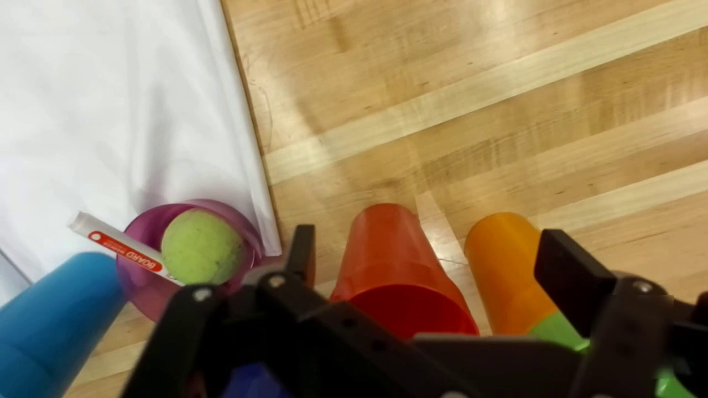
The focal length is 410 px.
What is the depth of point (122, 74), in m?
0.325
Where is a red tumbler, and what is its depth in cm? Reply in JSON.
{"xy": [394, 282], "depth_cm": 22.2}
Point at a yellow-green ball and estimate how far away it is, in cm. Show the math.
Position in the image: (202, 244)
Endpoints: (172, 221), (229, 278)
Span in the image = √((229 − 172)² + (278 − 221)²) = 81 px
Physical span ≈ 6.1 cm
Depth = focal length × physical span / span in the image = 410 × 6.1 / 81 = 30.9 cm
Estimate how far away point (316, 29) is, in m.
0.312
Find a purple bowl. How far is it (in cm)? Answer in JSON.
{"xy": [148, 289], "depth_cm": 34.6}
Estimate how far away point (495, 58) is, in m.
0.313
